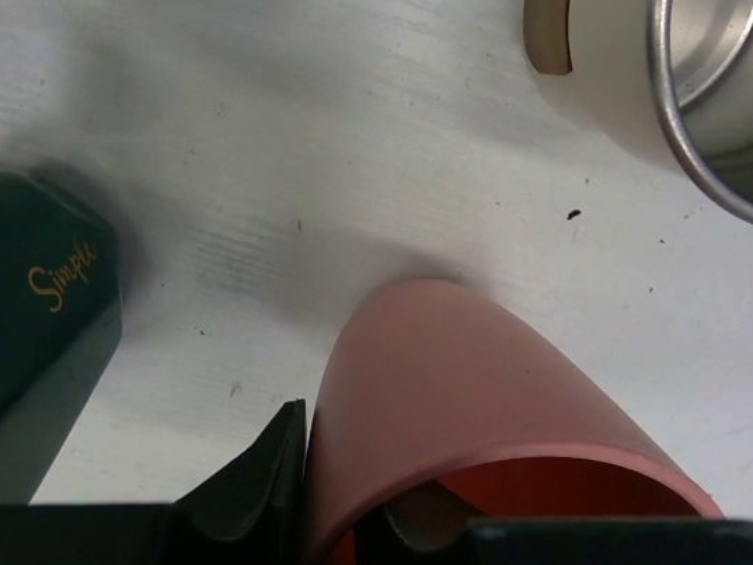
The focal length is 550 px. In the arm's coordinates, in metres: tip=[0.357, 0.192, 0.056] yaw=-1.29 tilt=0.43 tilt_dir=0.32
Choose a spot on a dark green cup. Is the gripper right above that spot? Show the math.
Dark green cup: at (11, 299)
Going straight down, the gripper lands at: (325, 356)
Error right in the image ~ -0.060 m
Error up in the image ~ 0.038 m
Image right, in the arm's axes = (cos(yaw), sin(yaw)) = (cos(-1.29), sin(-1.29)) = (0.277, -0.961)
Image up, in the arm's axes = (-sin(yaw), cos(yaw)) = (0.961, 0.277)
Move = error right * image right + error up * image up = -0.060 * (0.277, -0.961) + 0.038 * (0.961, 0.277) = (0.020, 0.068) m
Target = tip + move = (0.357, 0.192) + (0.020, 0.068) = (0.377, 0.260) m
Length of the move = sqrt(0.020**2 + 0.068**2) = 0.071 m
Lined up (within 0.02 m)? 0.071 >= 0.02, so no
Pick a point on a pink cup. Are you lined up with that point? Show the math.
Pink cup: at (471, 383)
Going straight down, the gripper lands at: (325, 356)
Error right in the image ~ 0.029 m
Error up in the image ~ 0.025 m, after correcting for the viewing angle (in raw pixels, the point is below the landing spot)
Image right, in the arm's axes = (cos(yaw), sin(yaw)) = (cos(-1.29), sin(-1.29)) = (0.277, -0.961)
Image up, in the arm's axes = (-sin(yaw), cos(yaw)) = (0.961, 0.277)
Move = error right * image right + error up * image up = 0.029 * (0.277, -0.961) + 0.025 * (0.961, 0.277) = (0.032, -0.021) m
Target = tip + move = (0.357, 0.192) + (0.032, -0.021) = (0.389, 0.171) m
Length of the move = sqrt(0.032**2 + (-0.021)**2) = 0.038 m
Lined up (within 0.02 m)? 0.038 >= 0.02, so no
